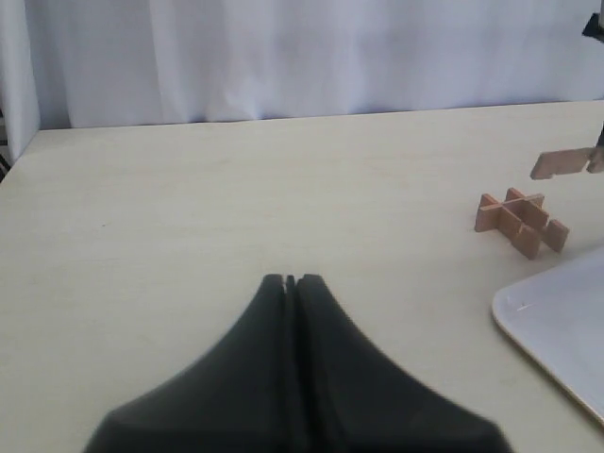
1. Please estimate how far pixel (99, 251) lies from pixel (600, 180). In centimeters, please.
approx. 52.9 cm
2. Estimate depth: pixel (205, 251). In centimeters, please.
approx. 42.9 cm
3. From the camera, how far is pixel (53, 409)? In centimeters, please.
approx. 30.0 cm
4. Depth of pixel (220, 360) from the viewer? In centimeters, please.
approx. 7.5 cm
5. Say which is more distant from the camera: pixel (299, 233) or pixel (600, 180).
pixel (600, 180)
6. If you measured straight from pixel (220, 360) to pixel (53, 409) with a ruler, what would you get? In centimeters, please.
approx. 28.7 cm
